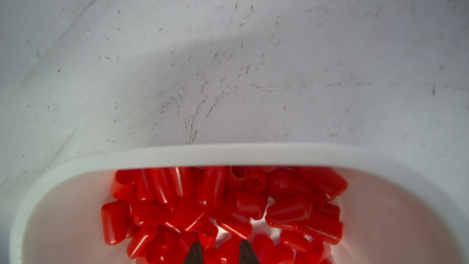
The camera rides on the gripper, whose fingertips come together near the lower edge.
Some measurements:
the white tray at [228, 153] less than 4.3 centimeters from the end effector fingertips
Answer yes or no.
No.
